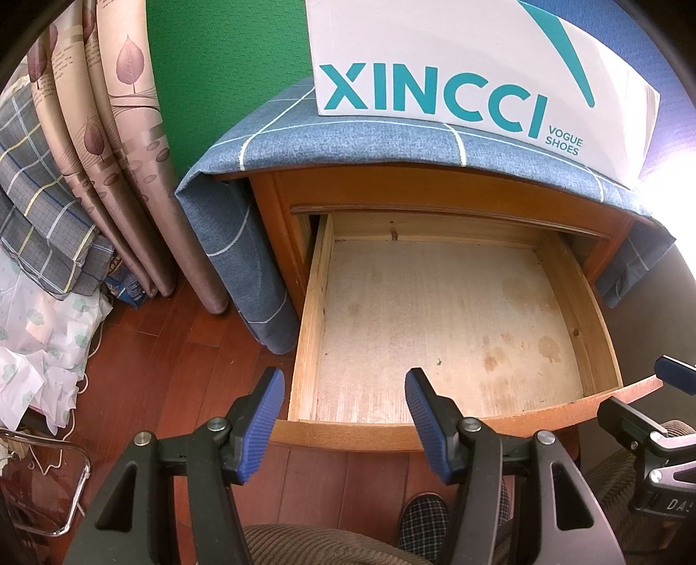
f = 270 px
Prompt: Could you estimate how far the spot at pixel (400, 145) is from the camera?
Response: roughly 13.4 centimeters

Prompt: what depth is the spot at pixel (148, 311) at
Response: roughly 73.2 centimeters

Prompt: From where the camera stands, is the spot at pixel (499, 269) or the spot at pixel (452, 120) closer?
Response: the spot at pixel (452, 120)

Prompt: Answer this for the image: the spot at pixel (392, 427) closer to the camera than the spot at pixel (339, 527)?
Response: yes

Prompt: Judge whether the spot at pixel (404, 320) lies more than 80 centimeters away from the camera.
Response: no

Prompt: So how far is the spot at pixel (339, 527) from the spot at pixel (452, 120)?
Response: roughly 62.6 centimeters

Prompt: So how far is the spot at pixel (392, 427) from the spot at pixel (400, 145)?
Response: roughly 16.5 centimeters

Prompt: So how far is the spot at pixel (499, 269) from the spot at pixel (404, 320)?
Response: roughly 19.1 centimeters

